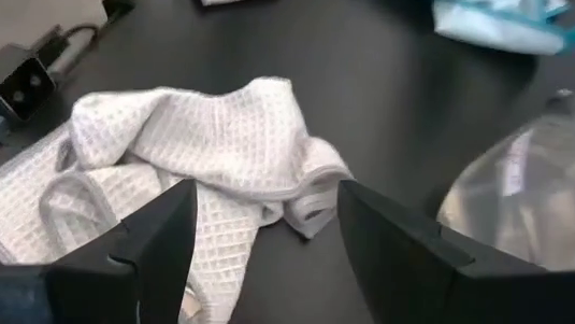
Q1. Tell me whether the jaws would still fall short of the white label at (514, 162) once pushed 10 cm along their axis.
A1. No.

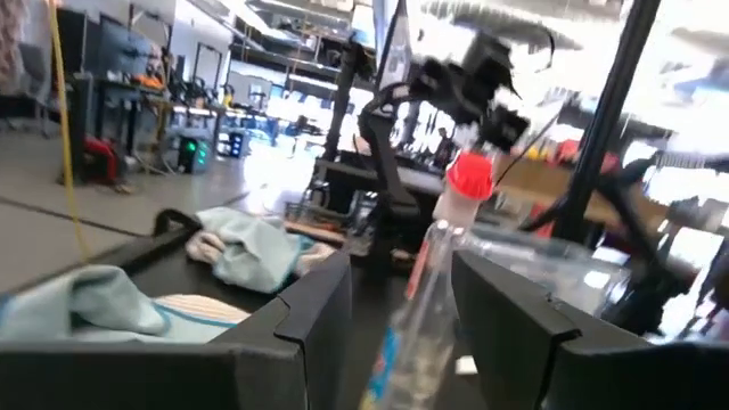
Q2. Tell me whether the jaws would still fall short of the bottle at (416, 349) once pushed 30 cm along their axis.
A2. No.

